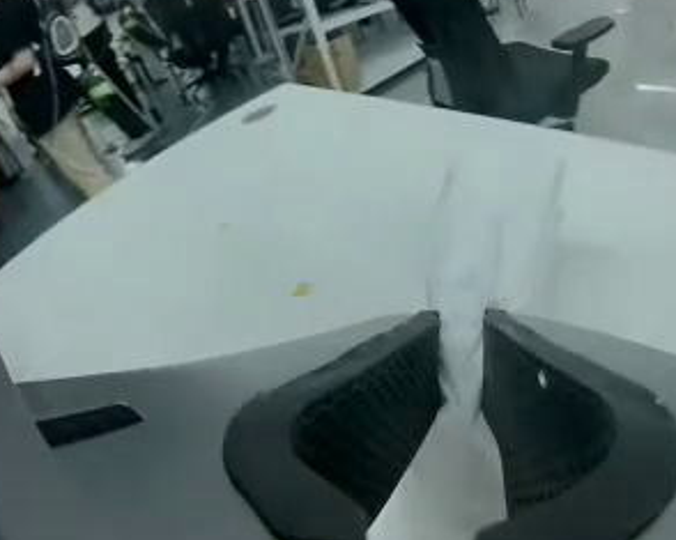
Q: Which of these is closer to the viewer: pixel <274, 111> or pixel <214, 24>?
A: Pixel <274, 111>
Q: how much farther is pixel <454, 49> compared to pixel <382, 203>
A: 0.477m
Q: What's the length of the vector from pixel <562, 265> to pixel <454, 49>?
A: 0.814m
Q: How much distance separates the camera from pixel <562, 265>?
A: 0.156m
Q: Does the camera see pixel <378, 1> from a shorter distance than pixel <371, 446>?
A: No
